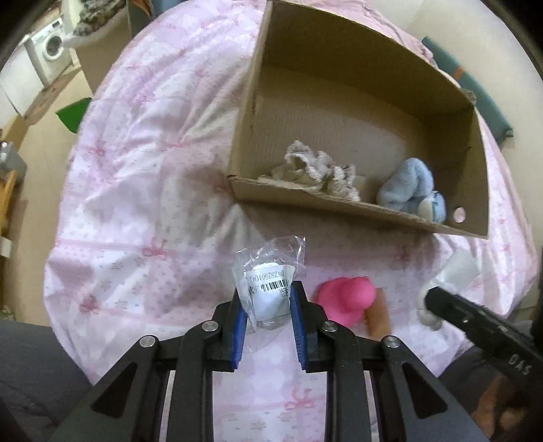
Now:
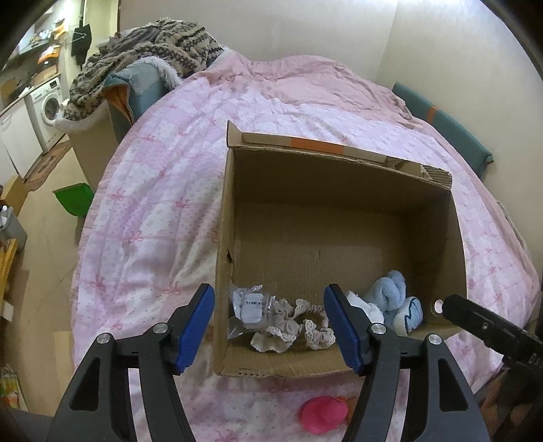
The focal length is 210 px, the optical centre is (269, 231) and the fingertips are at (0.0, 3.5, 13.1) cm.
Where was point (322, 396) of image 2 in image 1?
[341, 277]
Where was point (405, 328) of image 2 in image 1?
[432, 214]
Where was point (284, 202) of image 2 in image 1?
[311, 72]
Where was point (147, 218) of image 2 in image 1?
[162, 84]
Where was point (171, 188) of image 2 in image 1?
[191, 62]
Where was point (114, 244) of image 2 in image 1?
[122, 108]
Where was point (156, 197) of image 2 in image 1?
[174, 70]
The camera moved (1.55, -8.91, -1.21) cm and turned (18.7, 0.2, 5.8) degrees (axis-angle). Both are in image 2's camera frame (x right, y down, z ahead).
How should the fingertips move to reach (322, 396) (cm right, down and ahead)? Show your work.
Same point in image 1: (341, 277)
Lens distortion: too large to triangulate
Estimated depth ~ 16.9 cm
Right of the camera ~ 5.8 cm
Down from the camera ~ 17.8 cm
Offset = (right, down, depth) - fingertips = (5.8, 17.8, 16.9) - (0.0, 3.5, 13.1) = (5.8, 14.3, 3.8) cm
Between the fingers? no
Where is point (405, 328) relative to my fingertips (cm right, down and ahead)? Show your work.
Same point in image 1: (432, 214)
Lens distortion: too large to triangulate
Estimated depth ~ 18.2 cm
Right of the camera ~ 15.5 cm
Down from the camera ~ 11.1 cm
Offset = (right, down, depth) - fingertips = (15.5, 11.1, 18.2) - (0.0, 3.5, 13.1) = (15.5, 7.6, 5.1) cm
Between the fingers? no
